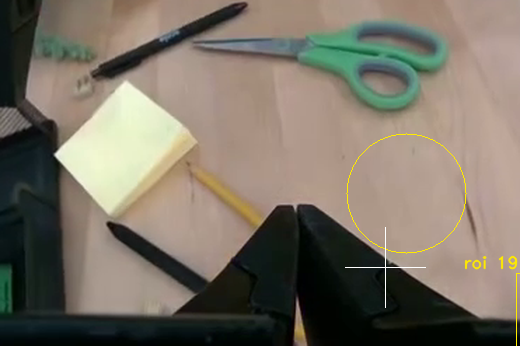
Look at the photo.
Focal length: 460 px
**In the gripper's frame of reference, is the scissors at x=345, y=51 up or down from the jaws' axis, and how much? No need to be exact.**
Up by 9 mm.

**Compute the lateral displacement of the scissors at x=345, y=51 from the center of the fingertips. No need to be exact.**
Right by 56 mm.

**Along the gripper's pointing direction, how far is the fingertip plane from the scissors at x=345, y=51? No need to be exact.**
240 mm.

